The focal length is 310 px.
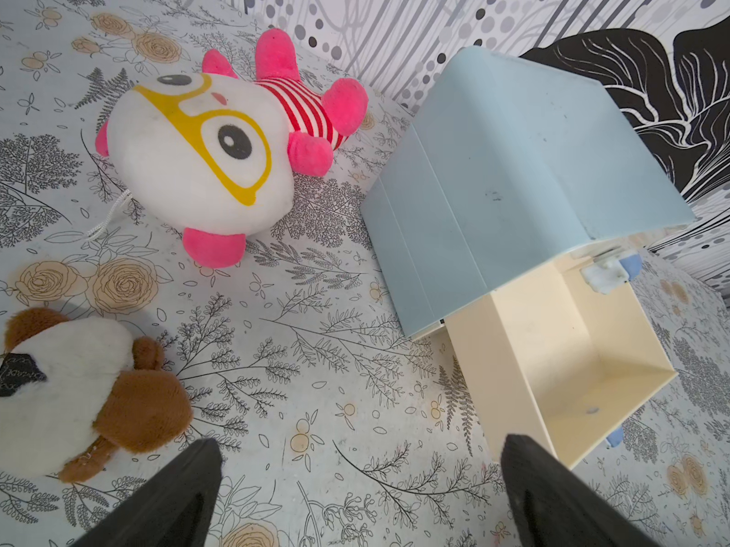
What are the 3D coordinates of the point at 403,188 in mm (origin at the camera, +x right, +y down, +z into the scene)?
(30, -64, 247)

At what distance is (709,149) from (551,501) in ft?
1.987

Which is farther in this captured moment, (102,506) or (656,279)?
(656,279)

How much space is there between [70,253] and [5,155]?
0.084 m

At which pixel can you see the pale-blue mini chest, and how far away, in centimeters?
(507, 157), 17.1 centimeters

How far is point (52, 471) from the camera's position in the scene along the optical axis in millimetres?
144

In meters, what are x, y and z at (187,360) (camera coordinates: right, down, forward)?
(-0.120, 0.055, 0.205)

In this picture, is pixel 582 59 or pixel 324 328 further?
pixel 582 59

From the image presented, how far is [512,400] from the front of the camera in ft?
0.637

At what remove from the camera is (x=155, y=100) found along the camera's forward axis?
0.607ft

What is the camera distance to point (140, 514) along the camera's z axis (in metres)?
0.062

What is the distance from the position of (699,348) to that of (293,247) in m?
0.648

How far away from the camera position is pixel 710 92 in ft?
1.274

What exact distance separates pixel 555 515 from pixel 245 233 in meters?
0.210

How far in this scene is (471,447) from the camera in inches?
10.49

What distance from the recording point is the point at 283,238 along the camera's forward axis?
0.272m

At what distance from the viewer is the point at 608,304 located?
0.943 ft

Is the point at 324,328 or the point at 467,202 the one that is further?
the point at 324,328
